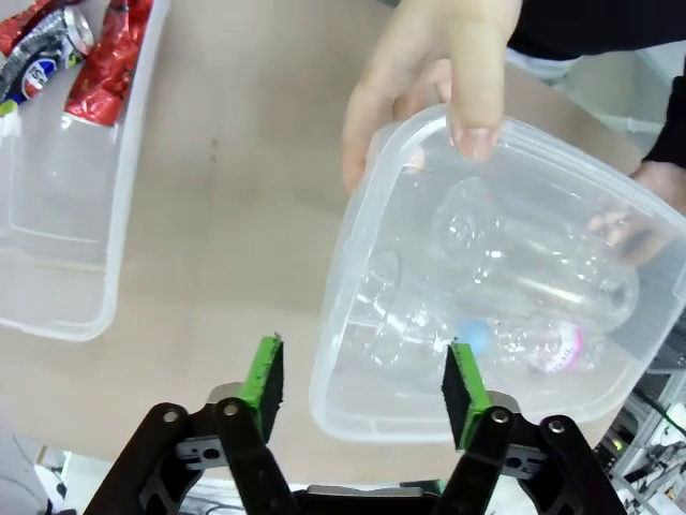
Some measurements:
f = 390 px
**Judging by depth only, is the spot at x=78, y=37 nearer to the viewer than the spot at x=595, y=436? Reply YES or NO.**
YES

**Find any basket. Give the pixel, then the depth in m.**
x=64, y=312, 0.280 metres

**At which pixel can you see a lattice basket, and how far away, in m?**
lattice basket not found

